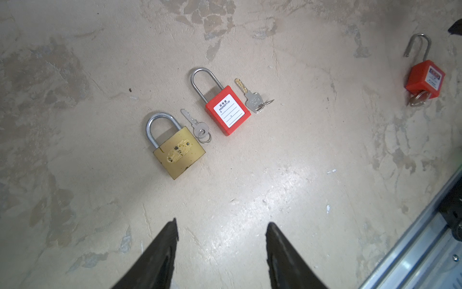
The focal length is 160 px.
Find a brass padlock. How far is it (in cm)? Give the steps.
Position in the image: (177, 154)
Edge pixels: (154, 155), (187, 128)
Span in the image = √((187 - 154)² + (155 - 128)²) = 43 px
Real span ≈ 4.7 cm
Depth = focal length × real span / span in the image = 160 × 4.7 / 43 = 17.5 cm
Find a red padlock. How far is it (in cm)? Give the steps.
Position in the image: (227, 109)
Edge pixels: (205, 108), (230, 88)
Span in the image = √((230 - 205)² + (108 - 88)²) = 32 px
Real span ≈ 3.9 cm
Depth = focal length × real span / span in the image = 160 × 3.9 / 32 = 19.5 cm
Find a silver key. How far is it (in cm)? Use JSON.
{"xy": [199, 127], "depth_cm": 20.9}
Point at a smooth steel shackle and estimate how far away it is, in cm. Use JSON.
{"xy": [161, 114], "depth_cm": 19.3}
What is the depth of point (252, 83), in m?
0.23
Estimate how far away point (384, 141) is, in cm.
25.6
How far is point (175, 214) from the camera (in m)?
0.20
